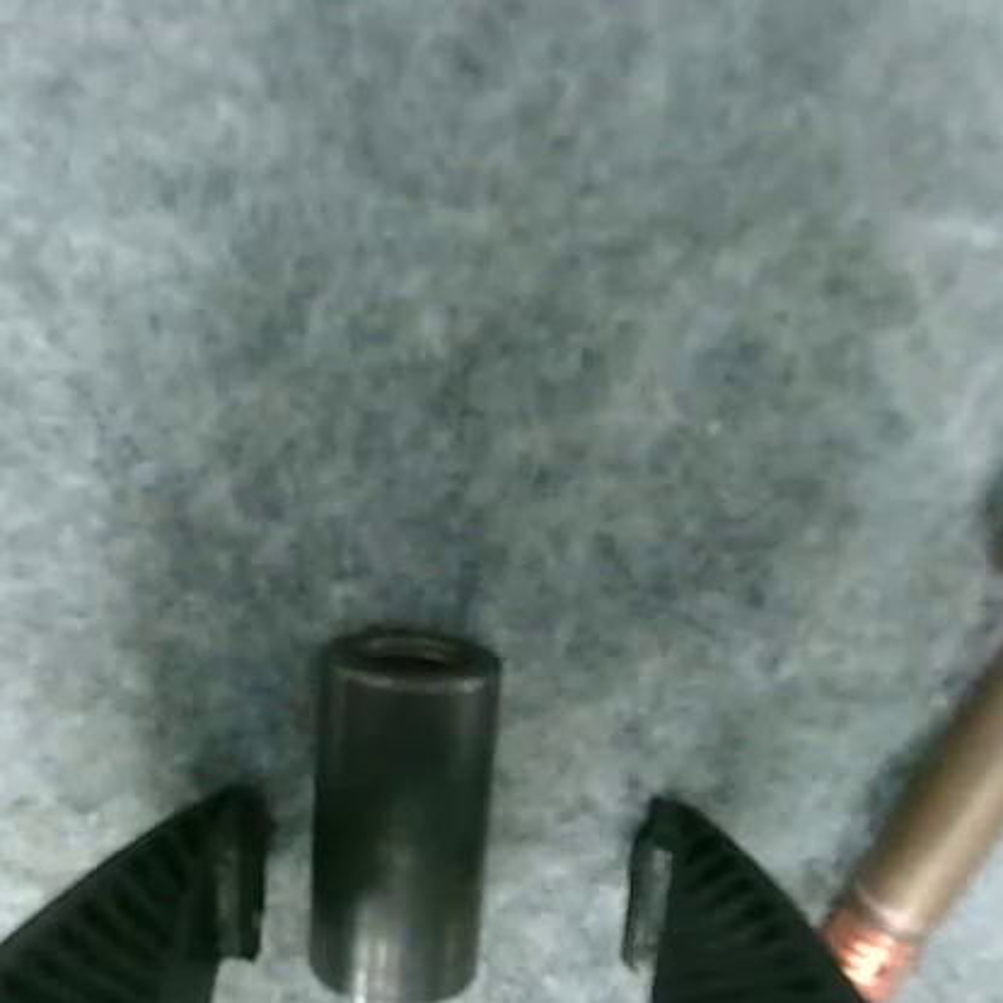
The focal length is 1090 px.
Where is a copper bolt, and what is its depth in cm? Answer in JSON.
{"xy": [982, 774], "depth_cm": 12.0}
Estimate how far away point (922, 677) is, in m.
0.12
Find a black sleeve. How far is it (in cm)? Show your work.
Position in the image: (402, 810)
Edges: (311, 811), (488, 822)
Size in pixels = sqrt((488 - 311)^2 + (822 - 811)^2) = 177 px
Physical size: about 2.0 cm
Distance from the camera = focal length * physical size / size in pixels = 1090 * 2.0 / 177 = 12.3 cm
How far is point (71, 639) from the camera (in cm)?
12.2
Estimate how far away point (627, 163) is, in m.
0.11
